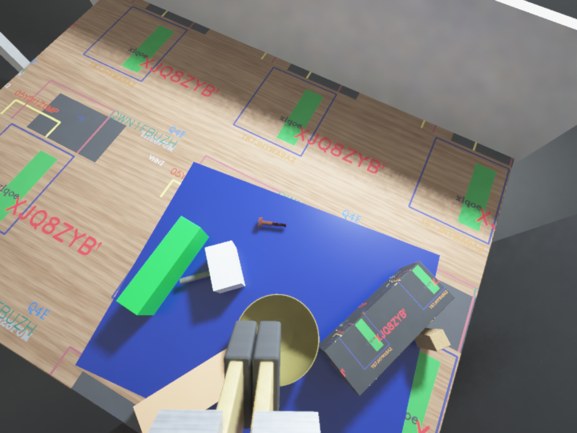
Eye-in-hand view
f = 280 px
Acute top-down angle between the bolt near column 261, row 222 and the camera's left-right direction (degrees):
6 deg
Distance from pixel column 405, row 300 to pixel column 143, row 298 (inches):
15 in
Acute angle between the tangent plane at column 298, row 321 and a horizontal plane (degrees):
43 deg
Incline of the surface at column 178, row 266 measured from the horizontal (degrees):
90 deg
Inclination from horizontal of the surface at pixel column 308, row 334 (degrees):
55 deg
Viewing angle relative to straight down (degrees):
19 deg
